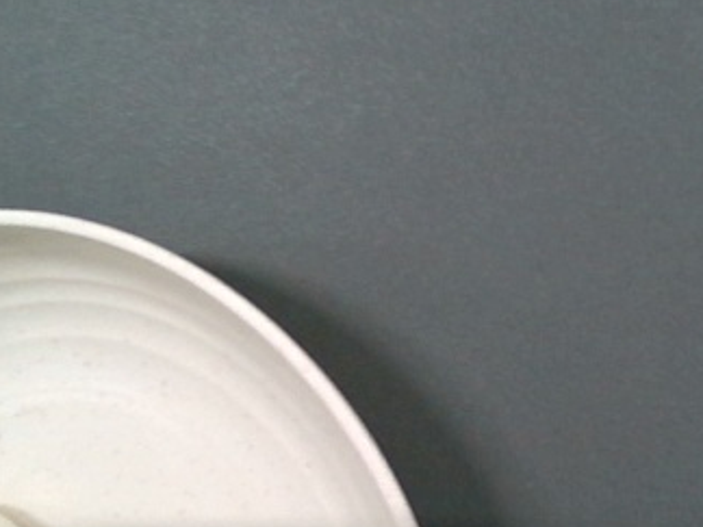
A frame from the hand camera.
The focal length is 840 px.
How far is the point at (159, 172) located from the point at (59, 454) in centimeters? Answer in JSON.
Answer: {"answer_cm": 6.8}
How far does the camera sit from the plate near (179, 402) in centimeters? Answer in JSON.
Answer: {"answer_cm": 19.1}
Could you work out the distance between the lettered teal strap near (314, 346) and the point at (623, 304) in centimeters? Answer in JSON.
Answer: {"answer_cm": null}
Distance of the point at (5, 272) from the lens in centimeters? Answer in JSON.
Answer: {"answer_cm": 19.9}
